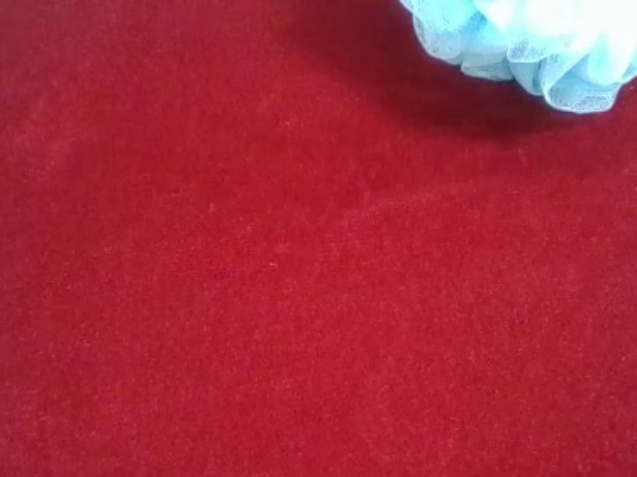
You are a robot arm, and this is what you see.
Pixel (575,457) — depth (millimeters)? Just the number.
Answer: 387
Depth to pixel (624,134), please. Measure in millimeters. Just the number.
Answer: 489
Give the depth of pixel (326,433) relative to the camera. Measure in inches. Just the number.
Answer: 15.4
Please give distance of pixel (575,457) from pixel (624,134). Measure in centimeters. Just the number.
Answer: 17.3
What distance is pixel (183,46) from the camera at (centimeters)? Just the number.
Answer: 52.0
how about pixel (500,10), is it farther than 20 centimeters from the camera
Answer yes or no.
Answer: Yes
